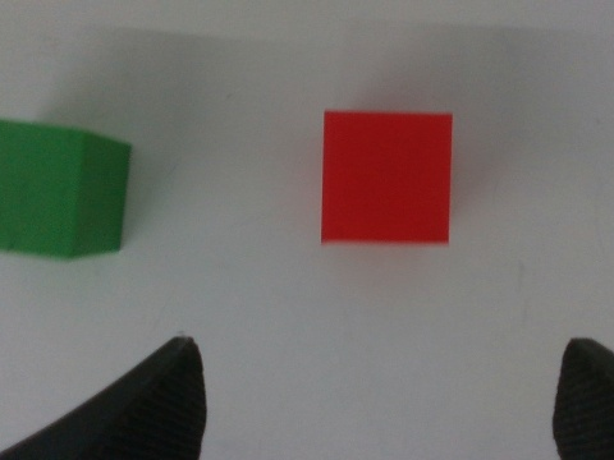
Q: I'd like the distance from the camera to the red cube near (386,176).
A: Approximately 22 cm.
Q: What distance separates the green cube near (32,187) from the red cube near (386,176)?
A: Approximately 14 cm.
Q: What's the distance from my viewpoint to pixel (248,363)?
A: Approximately 27 cm.
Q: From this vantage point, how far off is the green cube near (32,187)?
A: Approximately 23 cm.
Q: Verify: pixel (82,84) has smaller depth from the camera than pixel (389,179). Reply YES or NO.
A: NO.
